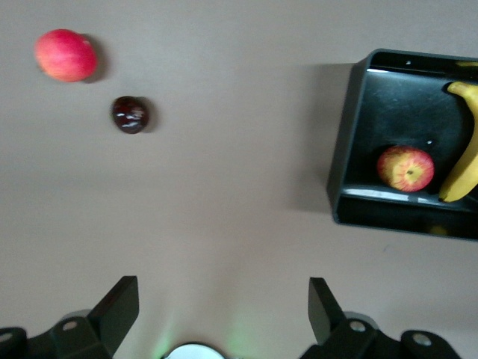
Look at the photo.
Aiming the tool tip at the dark fruit at pixel <130, 115> without moving forward requires 0.165m to the left and 0.142m up.
To face the red fruit at pixel <65, 54> head-on, the hand should translate 0.248m to the left and 0.226m up.
Distance from the claw tips to the apple is estimated at 0.376m.
